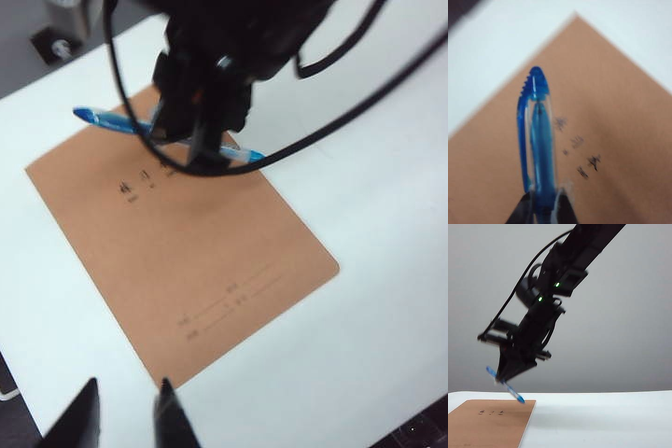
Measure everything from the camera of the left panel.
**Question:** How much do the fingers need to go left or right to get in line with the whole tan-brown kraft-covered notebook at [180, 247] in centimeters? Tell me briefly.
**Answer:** 1.7 centimetres to the right or so.

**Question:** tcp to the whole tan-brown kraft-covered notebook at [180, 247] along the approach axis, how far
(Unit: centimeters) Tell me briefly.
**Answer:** Approximately 25.4 centimetres.

